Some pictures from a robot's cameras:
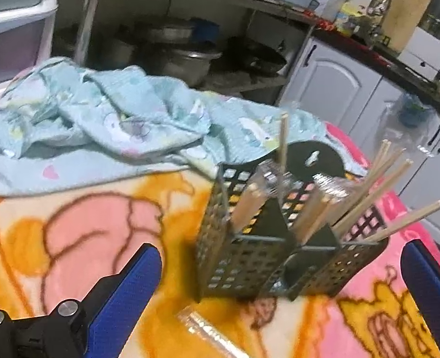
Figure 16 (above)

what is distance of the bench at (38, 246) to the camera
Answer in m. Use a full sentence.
Relative to the camera, the bench at (38, 246) sits at a depth of 0.263 m.

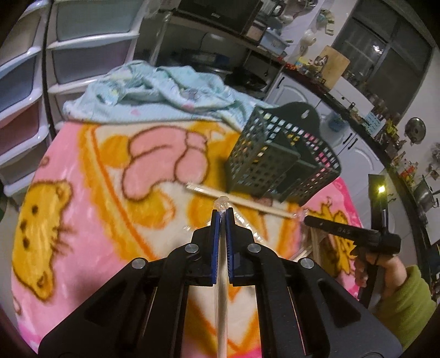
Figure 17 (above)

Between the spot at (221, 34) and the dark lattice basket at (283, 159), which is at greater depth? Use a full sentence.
Of the two, the spot at (221, 34) and the dark lattice basket at (283, 159), the farther is the spot at (221, 34).

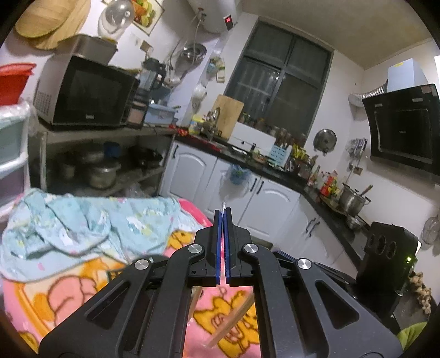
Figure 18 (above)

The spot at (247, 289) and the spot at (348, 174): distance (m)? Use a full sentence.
The real-world distance between the spot at (247, 289) and the spot at (348, 174) is approximately 1.726 m.

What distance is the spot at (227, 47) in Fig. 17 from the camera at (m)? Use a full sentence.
The distance between the camera and the spot at (227, 47) in Fig. 17 comes out to 1.087 m.

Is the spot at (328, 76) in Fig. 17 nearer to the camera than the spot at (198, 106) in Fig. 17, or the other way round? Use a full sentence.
Of the spot at (198, 106) in Fig. 17 and the spot at (328, 76) in Fig. 17, the camera is closer to the spot at (198, 106) in Fig. 17.

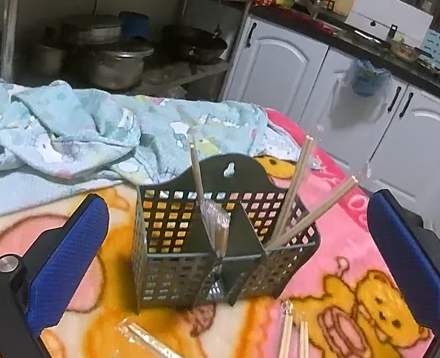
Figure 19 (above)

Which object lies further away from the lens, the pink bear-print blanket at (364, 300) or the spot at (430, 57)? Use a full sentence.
In terms of distance to the camera, between the pink bear-print blanket at (364, 300) and the spot at (430, 57) the larger belongs to the spot at (430, 57).

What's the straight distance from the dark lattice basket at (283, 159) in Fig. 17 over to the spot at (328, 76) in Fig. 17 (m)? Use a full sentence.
The 3D distance between the dark lattice basket at (283, 159) in Fig. 17 and the spot at (328, 76) in Fig. 17 comes to 1.878 m.

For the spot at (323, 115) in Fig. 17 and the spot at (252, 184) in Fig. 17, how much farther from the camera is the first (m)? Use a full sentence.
The depth of the spot at (323, 115) in Fig. 17 exceeds that of the spot at (252, 184) in Fig. 17 by 0.899 m.

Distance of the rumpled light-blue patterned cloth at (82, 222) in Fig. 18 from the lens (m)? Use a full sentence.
The camera depth at the rumpled light-blue patterned cloth at (82, 222) in Fig. 18 is 0.338 m.

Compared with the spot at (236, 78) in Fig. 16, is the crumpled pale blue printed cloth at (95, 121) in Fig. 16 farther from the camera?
No.

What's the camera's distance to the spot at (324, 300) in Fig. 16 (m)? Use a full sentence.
The spot at (324, 300) in Fig. 16 has a depth from the camera of 0.319 m.

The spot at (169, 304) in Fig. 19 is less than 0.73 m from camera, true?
Yes.

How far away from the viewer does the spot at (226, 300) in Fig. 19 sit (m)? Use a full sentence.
The estimated depth of the spot at (226, 300) in Fig. 19 from the camera is 0.351 m.

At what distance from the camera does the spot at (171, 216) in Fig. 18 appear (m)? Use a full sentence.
The spot at (171, 216) in Fig. 18 sits 0.618 m from the camera.

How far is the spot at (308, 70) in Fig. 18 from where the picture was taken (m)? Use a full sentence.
The camera depth at the spot at (308, 70) in Fig. 18 is 1.698 m.

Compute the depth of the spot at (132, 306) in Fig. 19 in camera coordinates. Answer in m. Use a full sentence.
From the look of it, the spot at (132, 306) in Fig. 19 is 0.316 m from the camera.

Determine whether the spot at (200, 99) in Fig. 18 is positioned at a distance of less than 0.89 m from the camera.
No.

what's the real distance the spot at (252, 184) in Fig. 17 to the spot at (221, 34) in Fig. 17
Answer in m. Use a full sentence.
The 3D distance between the spot at (252, 184) in Fig. 17 and the spot at (221, 34) in Fig. 17 comes to 0.705 m.

